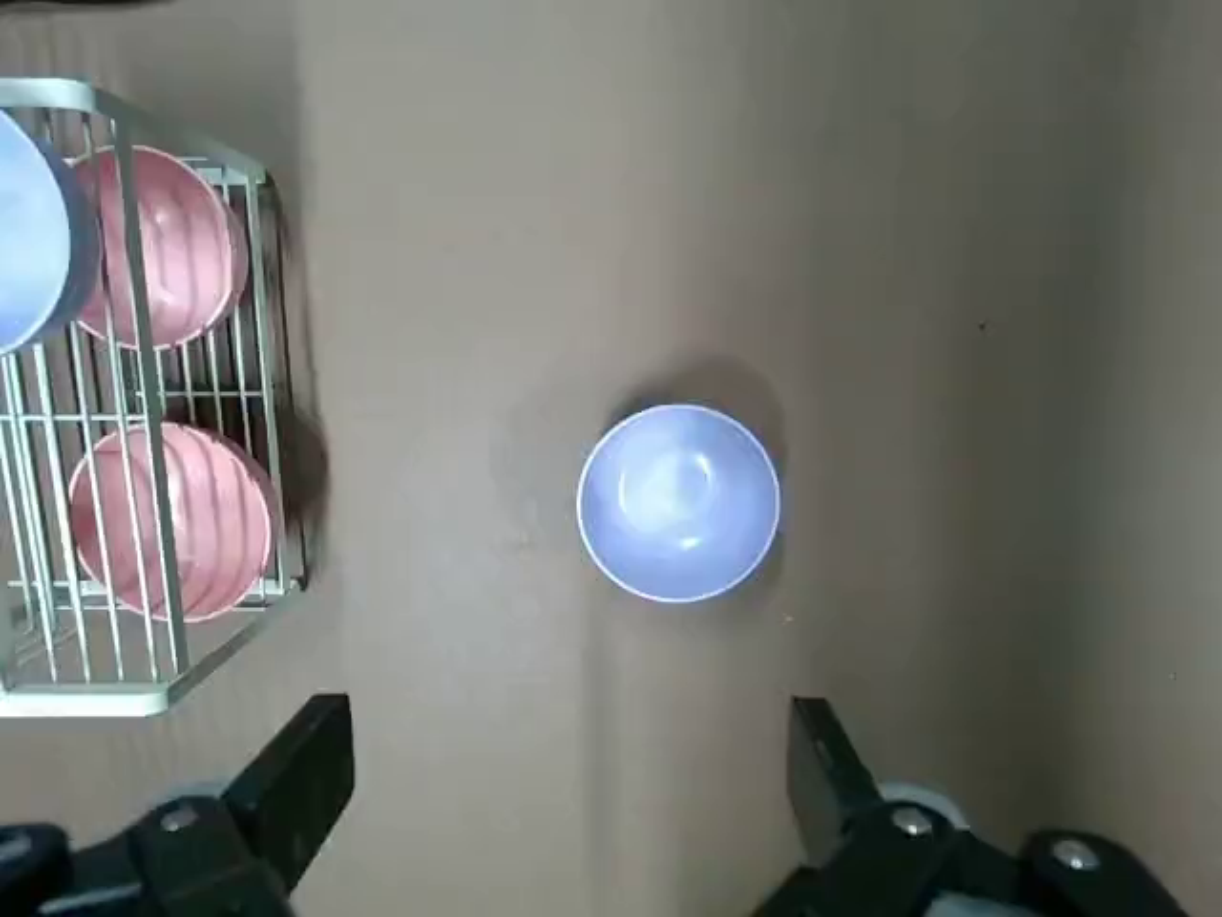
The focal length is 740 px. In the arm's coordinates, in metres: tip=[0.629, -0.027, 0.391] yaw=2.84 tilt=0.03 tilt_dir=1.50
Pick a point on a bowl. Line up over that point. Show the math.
Bowl: at (676, 488)
Going straight down, the gripper lands at: (608, 458)
Offset right in the picture ≈ 0.048 m
Offset up in the picture ≈ -0.021 m
Picture right, in the arm's axes = (cos(yaw), sin(yaw)) = (cos(2.84), sin(2.84)) = (-0.955, 0.297)
Picture up, in the arm's axes = (-sin(yaw), cos(yaw)) = (-0.297, -0.955)
Move = offset right · picture right + offset up · picture up = 0.048 · (-0.955, 0.297) + (-0.021) · (-0.297, -0.955) = (-0.040, 0.034) m
New position = tip + move = (0.629, -0.027) + (-0.040, 0.034) = (0.589, 0.007) m
Distance to move = √((-0.040)² + 0.034²) = 0.052 m
Lined up already (within 0.02 m)? 0.052 ≥ 0.02, so no
